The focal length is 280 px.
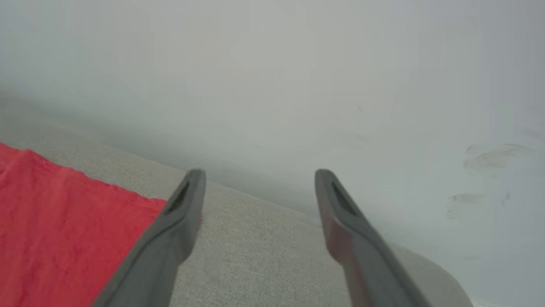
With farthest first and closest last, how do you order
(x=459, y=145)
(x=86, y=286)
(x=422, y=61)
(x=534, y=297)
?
(x=534, y=297) → (x=459, y=145) → (x=422, y=61) → (x=86, y=286)

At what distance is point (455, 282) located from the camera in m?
0.40

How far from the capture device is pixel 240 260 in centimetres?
31.4

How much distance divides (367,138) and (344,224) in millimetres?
384

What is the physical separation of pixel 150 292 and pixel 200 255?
26.3 cm

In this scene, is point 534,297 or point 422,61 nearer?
point 422,61

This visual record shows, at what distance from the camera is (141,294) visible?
59 mm

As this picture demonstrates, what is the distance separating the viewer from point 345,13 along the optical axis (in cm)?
34.6

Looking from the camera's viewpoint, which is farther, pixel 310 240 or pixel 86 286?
pixel 310 240

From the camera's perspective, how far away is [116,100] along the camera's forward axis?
1.652 ft

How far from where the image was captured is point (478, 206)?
47.4cm

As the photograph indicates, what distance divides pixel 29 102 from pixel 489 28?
80.9cm

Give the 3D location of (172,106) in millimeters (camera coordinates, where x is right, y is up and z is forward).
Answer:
(-178, 83, 486)

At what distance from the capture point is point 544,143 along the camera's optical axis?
15.15 inches

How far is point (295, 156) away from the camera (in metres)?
0.49

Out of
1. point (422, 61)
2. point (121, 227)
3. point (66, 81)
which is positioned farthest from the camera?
point (66, 81)

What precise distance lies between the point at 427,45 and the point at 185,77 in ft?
1.13

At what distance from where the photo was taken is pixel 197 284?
0.919 feet

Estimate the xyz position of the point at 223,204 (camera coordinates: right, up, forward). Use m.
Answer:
(-0.066, -0.069, 0.371)

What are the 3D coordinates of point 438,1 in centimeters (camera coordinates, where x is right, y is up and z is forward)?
(18.6, 17.0, 31.8)

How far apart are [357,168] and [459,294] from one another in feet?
0.74

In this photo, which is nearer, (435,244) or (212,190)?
(212,190)

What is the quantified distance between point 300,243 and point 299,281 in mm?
52
